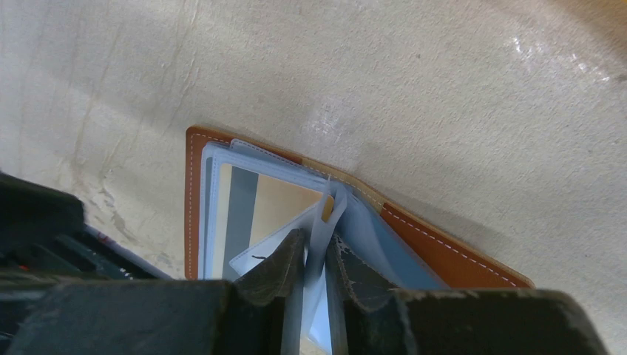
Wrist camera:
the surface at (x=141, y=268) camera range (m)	0.224
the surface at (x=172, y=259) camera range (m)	0.208
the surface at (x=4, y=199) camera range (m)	0.106
